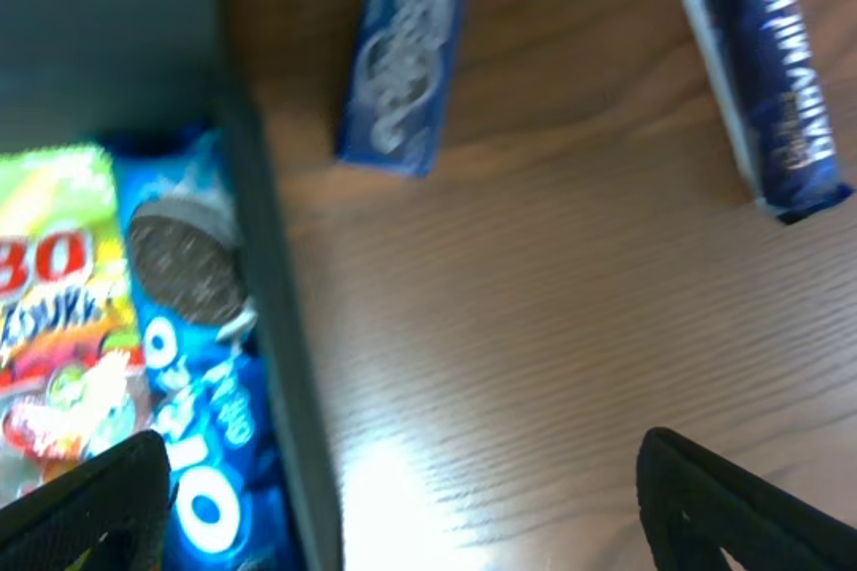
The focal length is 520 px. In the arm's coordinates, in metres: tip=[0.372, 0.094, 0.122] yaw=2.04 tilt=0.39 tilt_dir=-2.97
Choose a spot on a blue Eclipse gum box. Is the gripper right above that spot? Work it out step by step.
Blue Eclipse gum box: pixel (402, 73)
Spot straight below the gripper: (360, 344)
Offset right in the picture: about 0.015 m
Offset up in the picture: about 0.109 m
Picture right, in the arm's axes = (cos(yaw), sin(yaw)) = (cos(2.04), sin(2.04)) = (-0.452, 0.892)
Picture up, in the arm's axes = (-sin(yaw), cos(yaw)) = (-0.892, -0.452)
Move = offset right * picture right + offset up * picture up = 0.015 * (-0.452, 0.892) + 0.109 * (-0.892, -0.452) = (-0.104, -0.036) m
Goal = tip + move = (0.372, 0.094) + (-0.104, -0.036) = (0.268, 0.058) m
Distance to move = sqrt((-0.104)^2 + (-0.036)^2) = 0.110 m
Lined up (within 0.02 m)? 0.110 >= 0.02, so no
